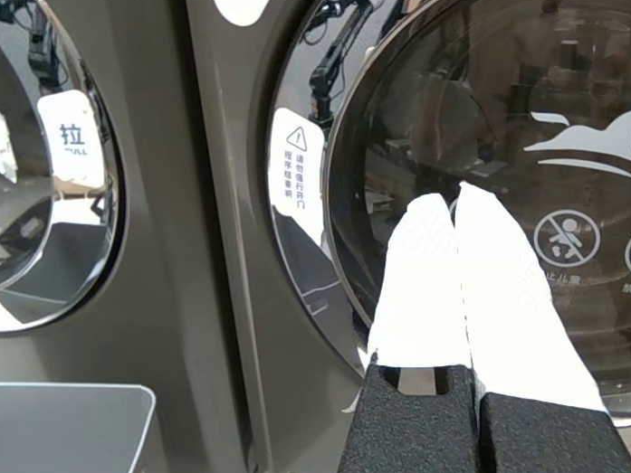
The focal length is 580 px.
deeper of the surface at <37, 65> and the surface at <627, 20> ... surface at <37, 65>
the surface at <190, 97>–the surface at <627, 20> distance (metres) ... 0.398
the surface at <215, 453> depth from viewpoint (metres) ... 0.867
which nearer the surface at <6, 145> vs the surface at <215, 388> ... surface at <6, 145>
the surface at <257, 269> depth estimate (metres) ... 0.610
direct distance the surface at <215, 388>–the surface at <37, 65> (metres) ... 0.434
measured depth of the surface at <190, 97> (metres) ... 0.595
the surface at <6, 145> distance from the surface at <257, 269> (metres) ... 0.295
